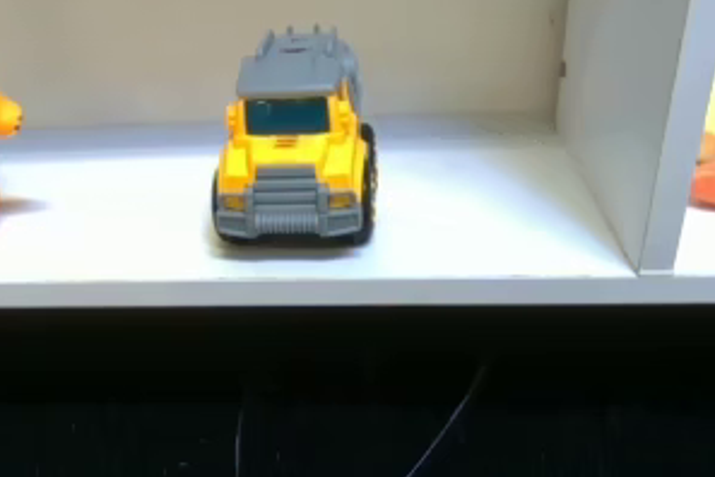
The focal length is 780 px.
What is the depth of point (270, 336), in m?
0.44
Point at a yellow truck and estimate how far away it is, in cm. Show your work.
Location: (297, 177)
Opposite edges: (293, 236), (297, 33)
Size in the image = √((297 - 293)² + (236 - 33)²) = 203 px
True size ≈ 7.9 cm
Distance = focal length · true size / size in the image = 780 · 7.9 / 203 = 30.4 cm
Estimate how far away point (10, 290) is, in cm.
31.3
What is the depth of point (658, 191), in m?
0.27
